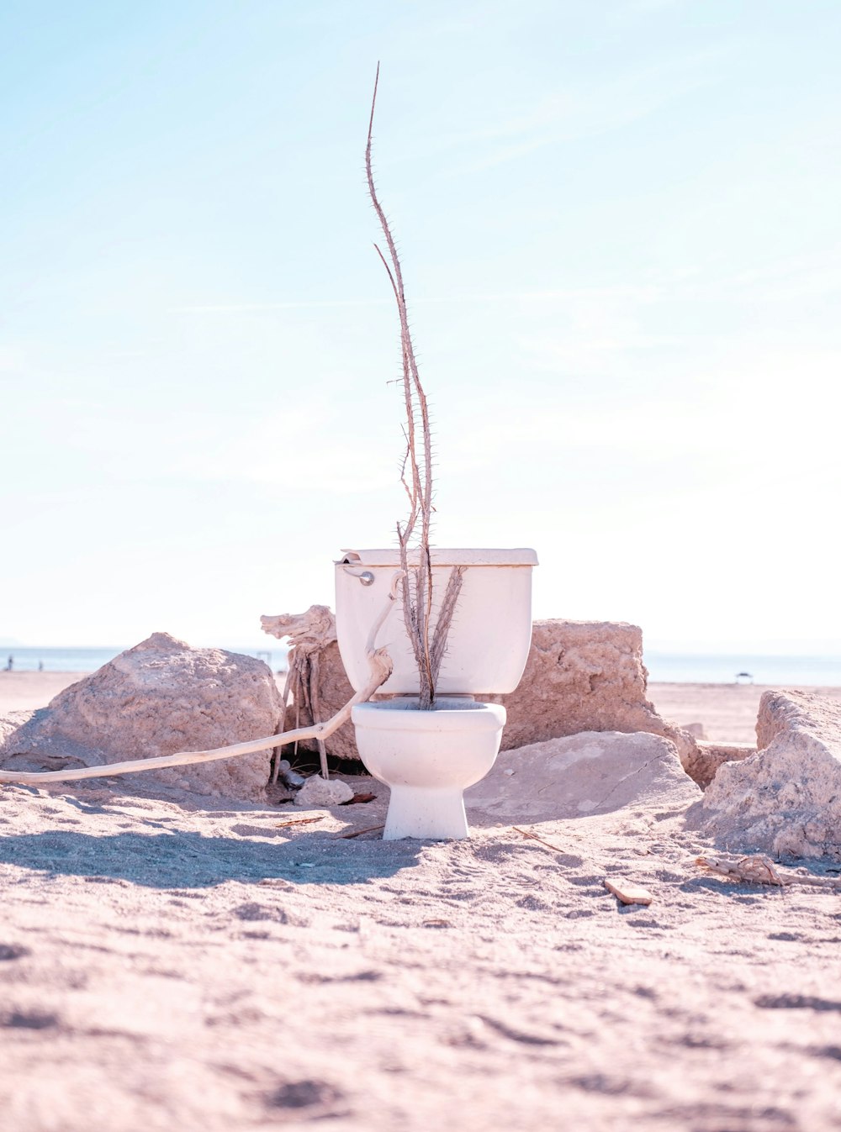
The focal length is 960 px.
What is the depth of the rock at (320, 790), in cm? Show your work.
Edges: (295, 794), (354, 794)
Real size ≈ 28.9 cm
Size in the image = 354 - 295 = 59 px
Depth = focal length × real size / size in the image = 960 × 28.9 / 59 = 470.2 cm
